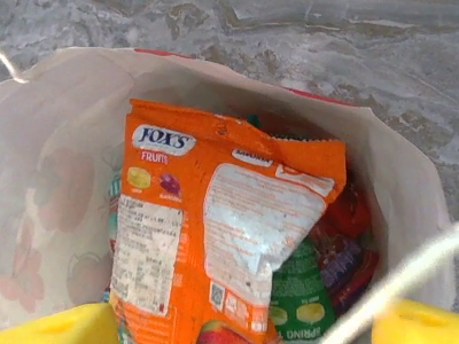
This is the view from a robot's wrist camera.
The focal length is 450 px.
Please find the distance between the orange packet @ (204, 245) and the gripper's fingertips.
About 13.6 cm
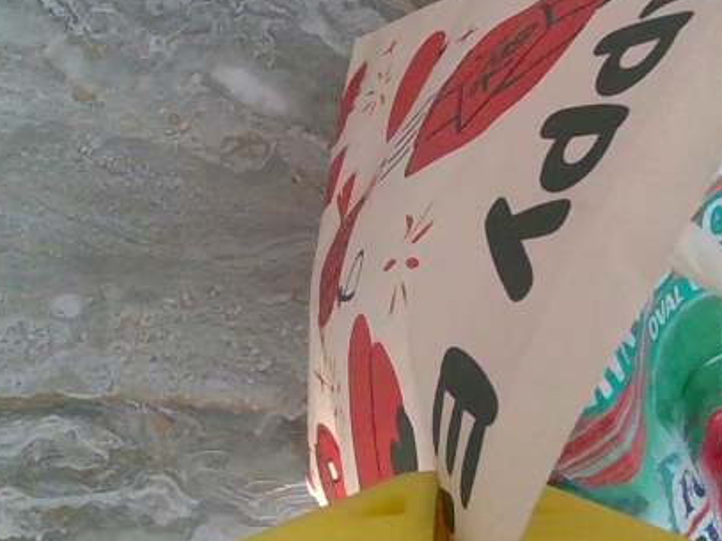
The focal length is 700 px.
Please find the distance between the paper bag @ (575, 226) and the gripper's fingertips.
About 4.3 cm
